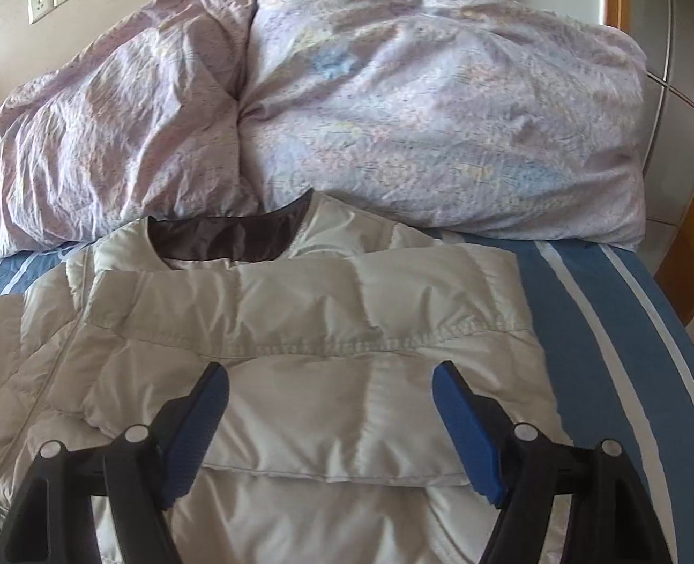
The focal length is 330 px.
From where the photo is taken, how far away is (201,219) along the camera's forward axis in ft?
1.075

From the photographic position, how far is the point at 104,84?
0.283 meters

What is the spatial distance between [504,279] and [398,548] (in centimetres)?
19.2

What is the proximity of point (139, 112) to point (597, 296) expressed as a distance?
1.889 feet

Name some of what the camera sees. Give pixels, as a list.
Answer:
- bed (617, 341)

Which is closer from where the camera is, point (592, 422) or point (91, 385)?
point (91, 385)

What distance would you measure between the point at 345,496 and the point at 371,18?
40.2 centimetres

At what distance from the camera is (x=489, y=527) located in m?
0.122

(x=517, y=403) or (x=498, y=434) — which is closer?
(x=498, y=434)

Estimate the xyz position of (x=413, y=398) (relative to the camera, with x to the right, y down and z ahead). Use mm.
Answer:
(37, 64, 170)

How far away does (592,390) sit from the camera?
8.45 inches

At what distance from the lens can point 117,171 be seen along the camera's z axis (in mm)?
311

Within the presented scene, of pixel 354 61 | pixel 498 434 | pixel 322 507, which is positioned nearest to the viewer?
pixel 498 434

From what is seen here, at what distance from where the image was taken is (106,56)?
0.929ft

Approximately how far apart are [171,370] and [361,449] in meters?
0.137

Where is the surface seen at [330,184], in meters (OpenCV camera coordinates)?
(-0.016, -0.104, 0.338)

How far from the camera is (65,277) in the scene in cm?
27.7

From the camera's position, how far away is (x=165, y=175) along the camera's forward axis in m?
0.313
